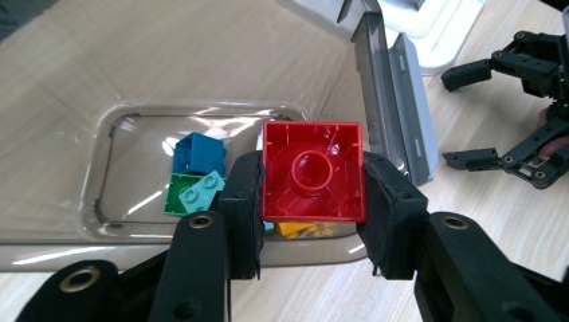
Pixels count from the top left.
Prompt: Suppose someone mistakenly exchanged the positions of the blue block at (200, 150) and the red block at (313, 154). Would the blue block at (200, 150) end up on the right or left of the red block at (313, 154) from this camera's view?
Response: right

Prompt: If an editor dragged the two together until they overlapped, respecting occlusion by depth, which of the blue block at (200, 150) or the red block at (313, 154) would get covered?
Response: the blue block

